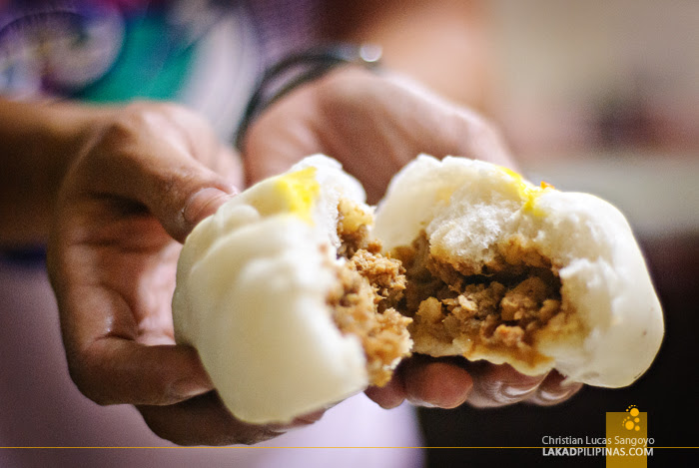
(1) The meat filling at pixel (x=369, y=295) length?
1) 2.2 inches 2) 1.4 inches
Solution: 1) 2.2 inches
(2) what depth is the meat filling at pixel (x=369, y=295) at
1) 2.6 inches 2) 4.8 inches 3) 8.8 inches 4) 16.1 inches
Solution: 3) 8.8 inches
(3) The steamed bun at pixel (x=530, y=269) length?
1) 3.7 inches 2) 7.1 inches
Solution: 1) 3.7 inches
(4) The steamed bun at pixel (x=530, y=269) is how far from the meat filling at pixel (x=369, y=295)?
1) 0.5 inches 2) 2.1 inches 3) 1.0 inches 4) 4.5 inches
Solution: 2) 2.1 inches
